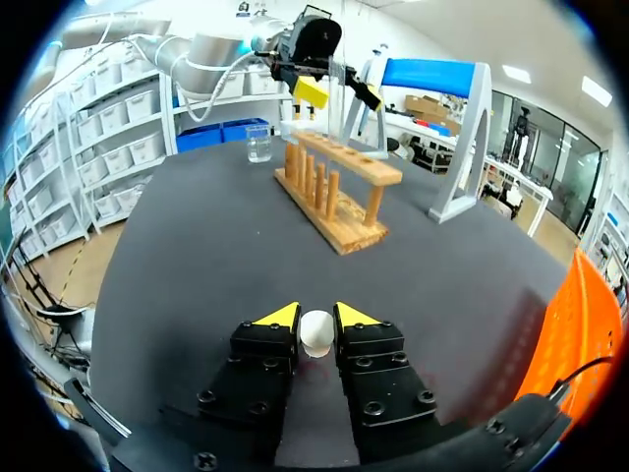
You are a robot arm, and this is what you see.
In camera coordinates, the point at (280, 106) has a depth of 204.9 cm.
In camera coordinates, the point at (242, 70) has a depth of 131.8 cm.
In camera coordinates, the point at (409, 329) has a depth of 14.8 cm.
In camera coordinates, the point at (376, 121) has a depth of 217.2 cm.
